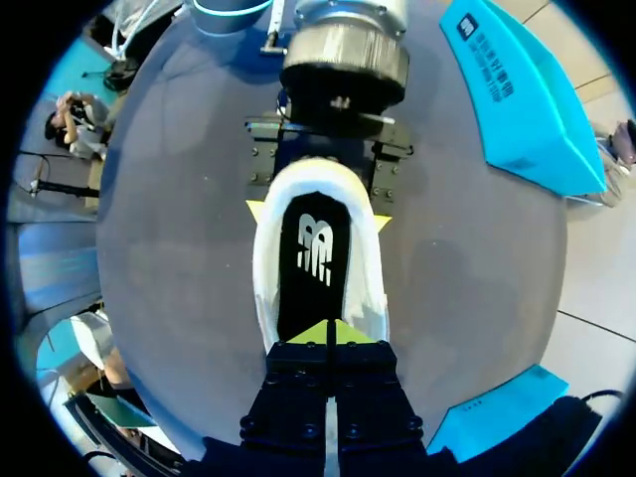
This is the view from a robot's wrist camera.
Looking at the spot at pixel column 205, row 167 and the spot at pixel column 389, row 123, the one further back is the spot at pixel column 205, row 167.
The distance from the camera to the insole near column 316, row 258 is 17 cm.
From where the picture was taken, the spot at pixel column 361, row 143 is about 21 cm away.
The distance between the lens and the spot at pixel column 259, row 123 is 13 cm.
The spot at pixel column 174, row 179 has a depth from the camera of 20 cm.
The distance between the lens and the spot at pixel column 273, row 106 is 20 cm.
From the viewpoint of this photo, the spot at pixel column 195, row 231 is 21 cm away.
